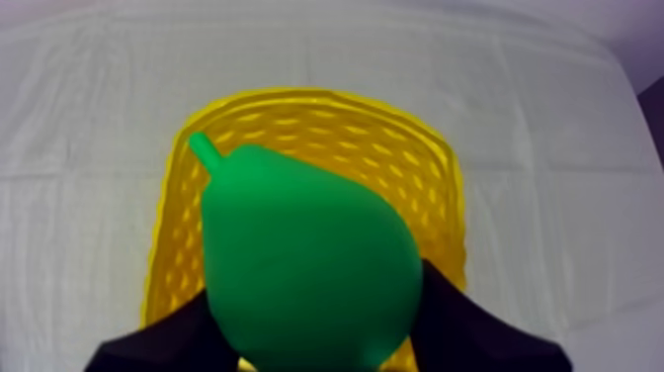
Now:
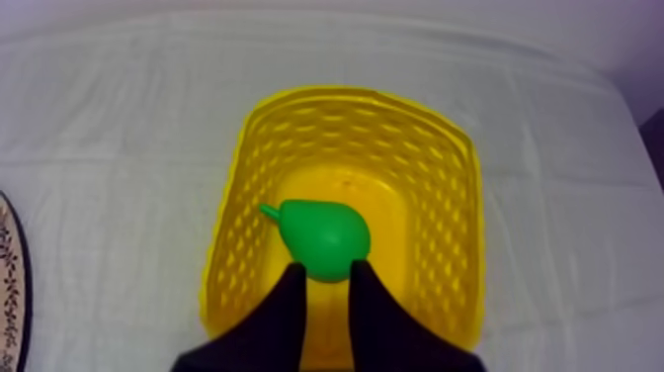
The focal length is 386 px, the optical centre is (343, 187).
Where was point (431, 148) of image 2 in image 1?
[405, 153]
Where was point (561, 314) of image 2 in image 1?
[552, 324]
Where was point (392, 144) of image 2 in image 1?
[359, 146]
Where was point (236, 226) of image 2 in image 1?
[178, 262]
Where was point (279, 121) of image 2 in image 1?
[220, 131]
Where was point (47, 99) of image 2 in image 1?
out of view
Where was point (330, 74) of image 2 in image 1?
[291, 56]
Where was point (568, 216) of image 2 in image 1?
[563, 212]
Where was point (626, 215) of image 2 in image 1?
[626, 207]
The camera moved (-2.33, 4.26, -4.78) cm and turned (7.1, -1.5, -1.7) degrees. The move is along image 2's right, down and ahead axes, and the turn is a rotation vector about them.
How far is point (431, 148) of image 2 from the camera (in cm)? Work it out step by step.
Match in image 1: (405, 153)
Lens distortion: small
Corrected for the turn = (405, 153) rotated by (-7.1, 1.5, 1.7) degrees = (416, 203)
Parallax in y = 203 - 148 = 55 px
Pixels from centre = 203 - 187 = 16 px
Depth = (focal length × move down - pixels from centre × move ahead) / parallax = (386 × 4.26 - 16 × (-4.78)) / 55 = (1644.36 - (-76.48)) / 55 = 1720.84 / 55 = 31.3 cm
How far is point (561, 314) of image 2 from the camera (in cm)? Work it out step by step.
Match in image 1: (552, 324)
Lens distortion: too large to triangulate
Estimated depth ≈ 33.4 cm
